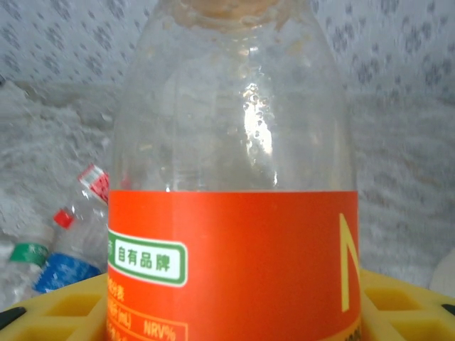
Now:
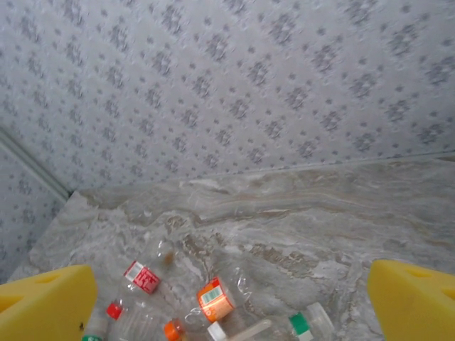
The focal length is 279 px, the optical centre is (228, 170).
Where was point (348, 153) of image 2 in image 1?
[345, 81]
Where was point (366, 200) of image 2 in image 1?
[359, 131]
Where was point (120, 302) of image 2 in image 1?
[72, 209]
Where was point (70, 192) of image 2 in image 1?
[1, 81]
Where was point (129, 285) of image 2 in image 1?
[83, 191]
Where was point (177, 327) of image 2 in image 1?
hidden
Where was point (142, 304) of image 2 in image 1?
[100, 212]
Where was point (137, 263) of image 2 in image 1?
[95, 167]
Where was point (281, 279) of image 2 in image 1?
hidden
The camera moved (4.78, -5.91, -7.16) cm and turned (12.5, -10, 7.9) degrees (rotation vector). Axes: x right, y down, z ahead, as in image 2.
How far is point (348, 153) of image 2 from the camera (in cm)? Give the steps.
Same point in image 1: (345, 81)
Lens distortion: small
With the camera's turn undone = (345, 81) rotated by (-12.5, 10, -7.9) degrees = (389, 121)
Shift in x = 389 − 348 = 41 px
Pixels from centre = 389 − 228 = 161 px
Depth = (focal length × move right − pixels from centre × move ahead) ÷ shift = (279 × 4.78 − 161 × (-7.16)) ÷ 41 = (1333.62 − (-1152.76)) ÷ 41 = 2486.38 ÷ 41 = 60.6 cm
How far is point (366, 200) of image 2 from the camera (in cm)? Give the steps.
Same point in image 1: (359, 131)
Lens distortion: small
With the camera's turn undone = (359, 131) rotated by (-12.5, 10, -7.9) degrees = (419, 168)
Shift in x = 419 − 366 = 53 px
Pixels from centre = 419 − 228 = 191 px
Depth = (focal length × move right − pixels from centre × move ahead) ÷ shift = (279 × 4.78 − 191 × (-7.16)) ÷ 53 = (1333.62 − (-1367.56)) ÷ 53 = 2701.18 ÷ 53 = 51.0 cm
